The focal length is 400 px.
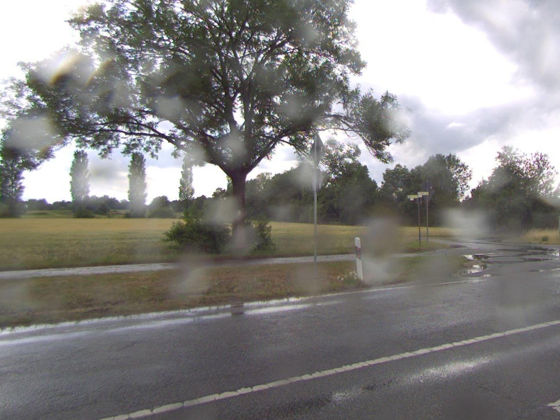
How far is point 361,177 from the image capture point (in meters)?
70.5

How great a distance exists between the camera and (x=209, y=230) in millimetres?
15729

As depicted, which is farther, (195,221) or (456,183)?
(456,183)

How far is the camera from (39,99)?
587 inches

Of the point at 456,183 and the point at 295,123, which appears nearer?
the point at 295,123

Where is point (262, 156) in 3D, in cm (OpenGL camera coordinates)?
(-70, 215, -1657)

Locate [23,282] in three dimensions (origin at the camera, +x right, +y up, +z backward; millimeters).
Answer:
(-5602, -1534, -9444)

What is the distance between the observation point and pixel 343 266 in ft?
37.8

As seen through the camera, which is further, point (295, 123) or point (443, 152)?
point (443, 152)

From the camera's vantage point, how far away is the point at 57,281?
9.67 meters

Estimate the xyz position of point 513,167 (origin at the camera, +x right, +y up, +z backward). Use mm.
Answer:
(32051, 5660, -51191)

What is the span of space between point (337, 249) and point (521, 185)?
42.8 m

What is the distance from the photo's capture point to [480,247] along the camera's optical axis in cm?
1731

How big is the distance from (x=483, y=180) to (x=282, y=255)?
51588mm

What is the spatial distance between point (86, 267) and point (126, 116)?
22.3 feet

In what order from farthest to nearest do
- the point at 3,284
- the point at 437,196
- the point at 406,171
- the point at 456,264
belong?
the point at 406,171 > the point at 437,196 > the point at 456,264 > the point at 3,284

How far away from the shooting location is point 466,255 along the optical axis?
14.2m

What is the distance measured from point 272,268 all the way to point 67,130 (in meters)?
8.66

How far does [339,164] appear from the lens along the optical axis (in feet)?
69.9

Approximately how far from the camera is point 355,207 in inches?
2880

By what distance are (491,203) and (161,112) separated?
45.7 m

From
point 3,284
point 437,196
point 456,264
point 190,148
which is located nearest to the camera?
point 3,284

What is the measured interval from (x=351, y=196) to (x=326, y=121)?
5665cm
